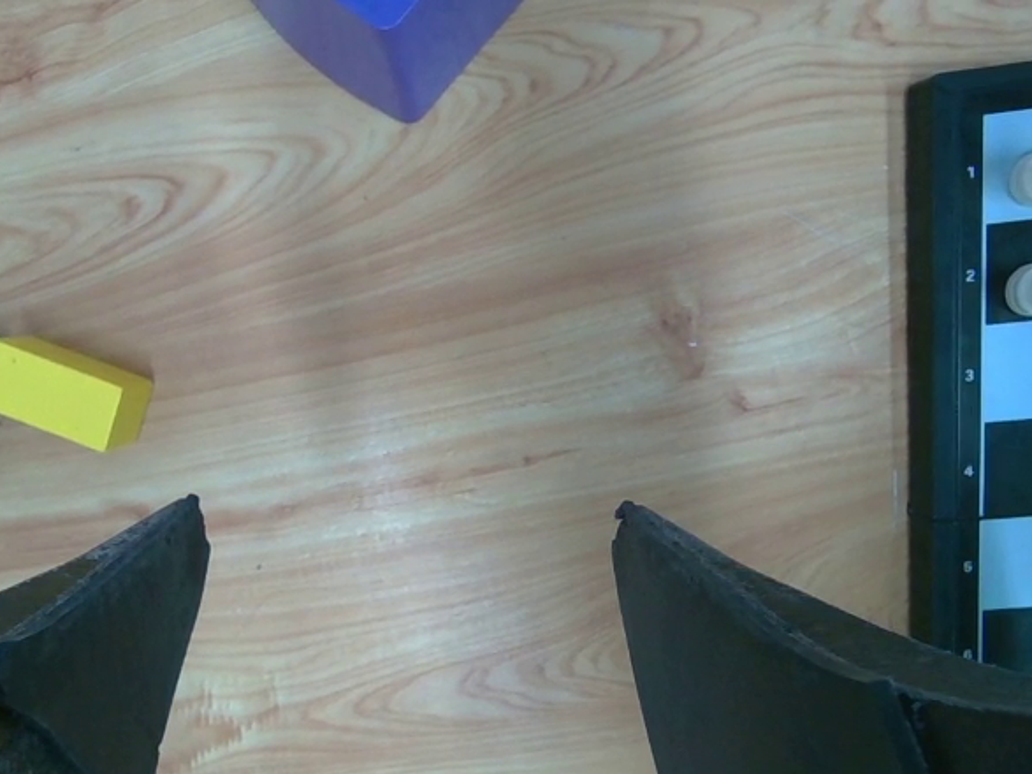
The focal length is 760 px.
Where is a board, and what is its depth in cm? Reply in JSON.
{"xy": [1025, 386], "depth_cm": 24.2}
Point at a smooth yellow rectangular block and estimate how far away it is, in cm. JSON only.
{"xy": [53, 387], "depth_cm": 26.0}
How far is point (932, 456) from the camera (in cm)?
25.1
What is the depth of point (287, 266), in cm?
27.3
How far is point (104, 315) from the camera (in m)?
0.281
